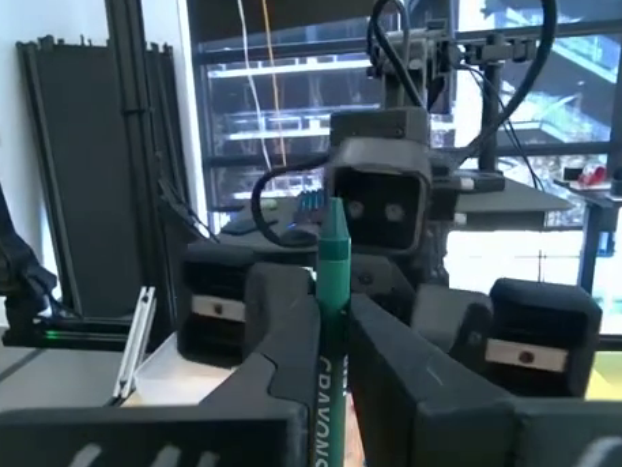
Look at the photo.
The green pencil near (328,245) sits 9.7 cm from the camera.
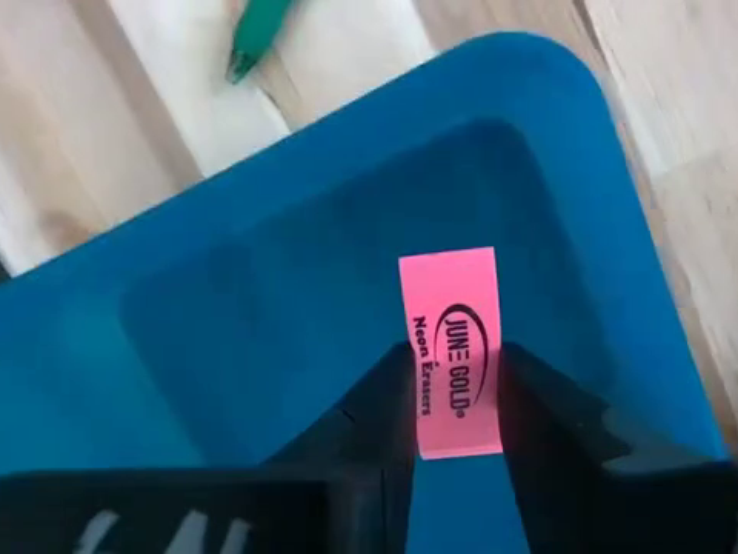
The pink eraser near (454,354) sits 9.8 cm from the camera.
